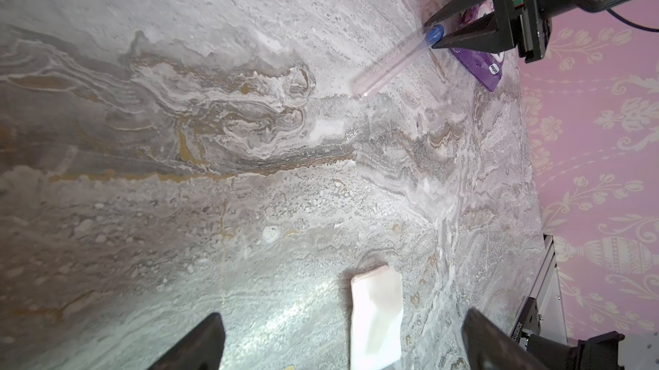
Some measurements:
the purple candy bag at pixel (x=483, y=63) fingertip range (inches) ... 15
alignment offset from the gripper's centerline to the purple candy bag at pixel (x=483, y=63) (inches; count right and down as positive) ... [8, -3]
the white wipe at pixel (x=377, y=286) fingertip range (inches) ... 4
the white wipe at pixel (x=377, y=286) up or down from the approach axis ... down
